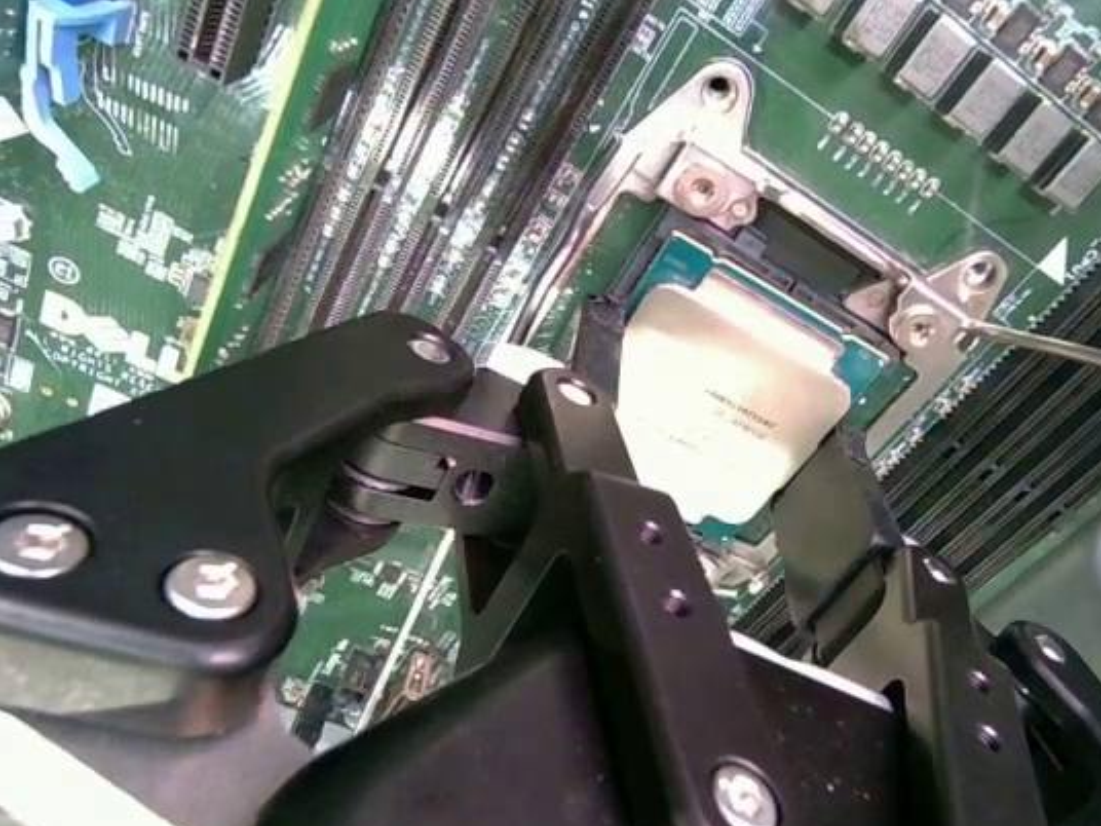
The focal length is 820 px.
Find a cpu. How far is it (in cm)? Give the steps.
Pixel: (728, 403)
Opposite edges: (623, 334), (813, 454)
Size in the image = sqrt((813 - 623)**2 + (454 - 334)**2) = 225 px
Real size ~ 4.3 cm
Distance = focal length * real size / size in the image = 820 * 4.3 / 225 = 15.7 cm
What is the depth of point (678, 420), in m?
0.153
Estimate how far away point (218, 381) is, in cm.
8.3
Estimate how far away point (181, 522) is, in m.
0.066
